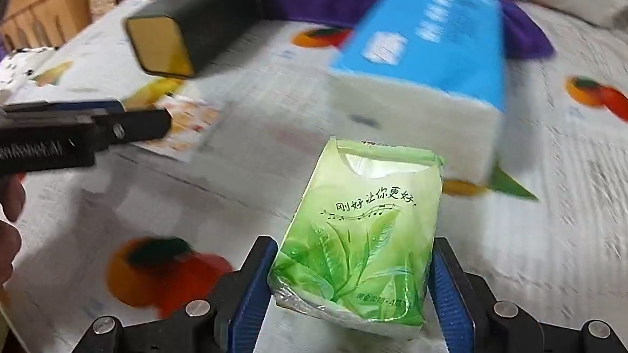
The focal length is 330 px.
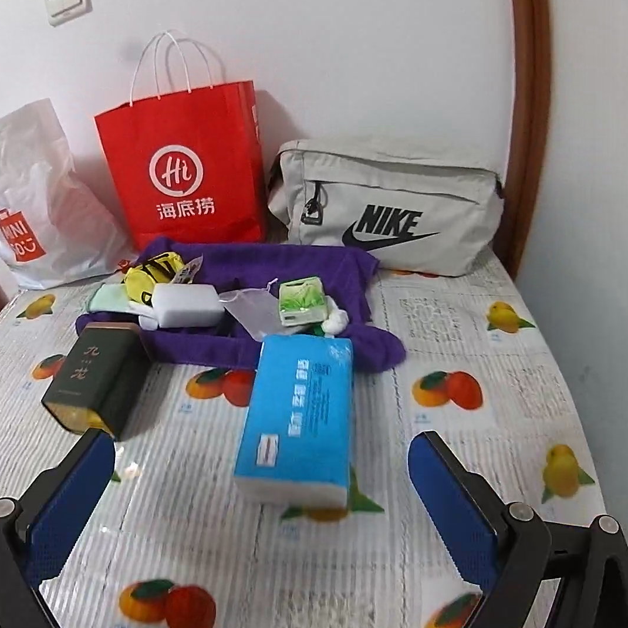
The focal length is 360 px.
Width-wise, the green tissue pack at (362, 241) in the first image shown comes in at 51 mm.
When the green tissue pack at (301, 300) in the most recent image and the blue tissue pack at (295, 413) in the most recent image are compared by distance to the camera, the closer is the blue tissue pack.
